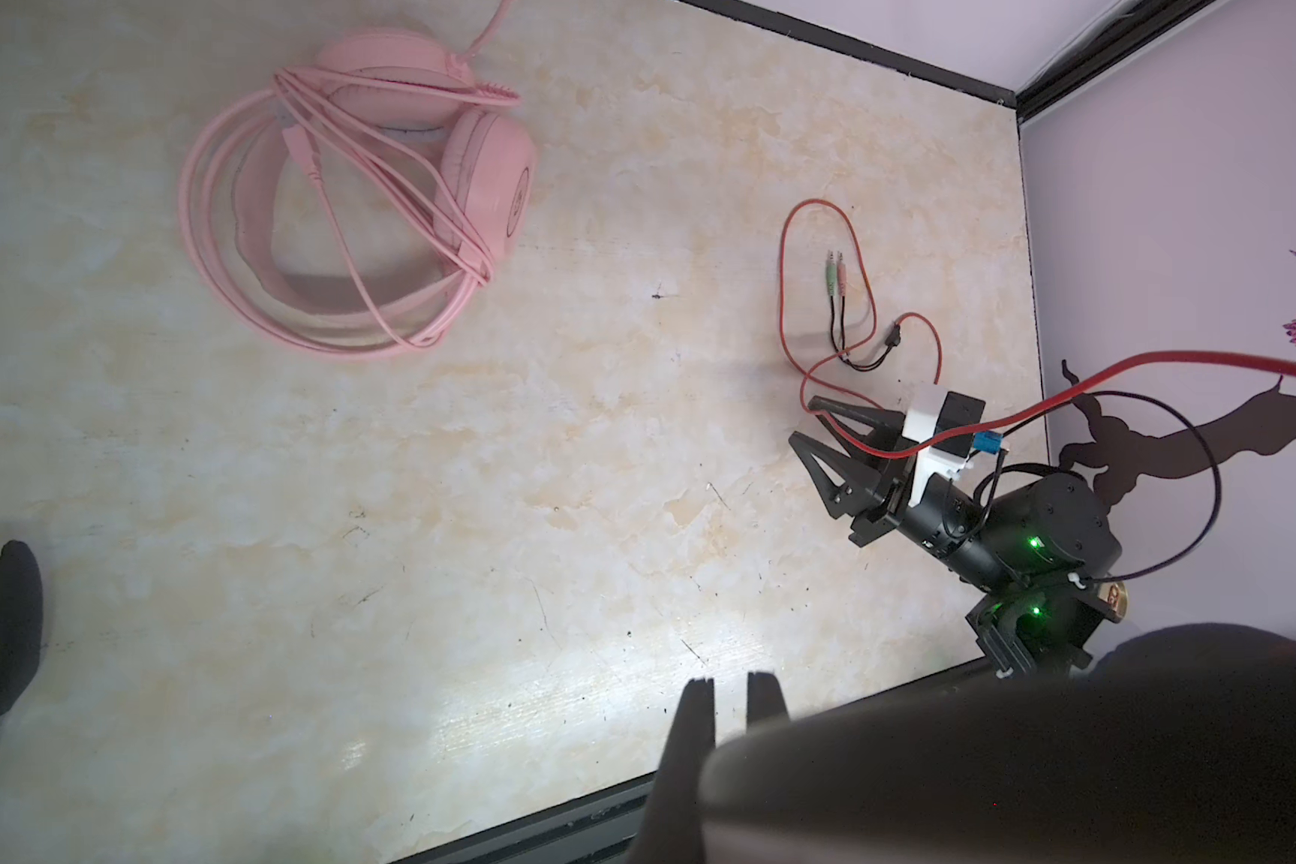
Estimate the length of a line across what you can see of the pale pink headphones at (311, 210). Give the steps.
True span ≈ 24.3 cm
Edge pixels: (185, 243), (535, 153)
Span in pixels = √((535 - 185)² + (243 - 153)²) = 361 px
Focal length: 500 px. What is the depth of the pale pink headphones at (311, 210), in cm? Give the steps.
Depth = focal length × true span / span in pixels = 500 × 24.3 / 361 = 33.7 cm
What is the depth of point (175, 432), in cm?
33.9
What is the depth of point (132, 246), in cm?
33.5
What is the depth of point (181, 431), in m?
0.34
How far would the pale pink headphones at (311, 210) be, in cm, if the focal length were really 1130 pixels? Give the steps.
Depth = focal length × true span / span in pixels = 1130 × 24.3 / 361 = 76.1 cm
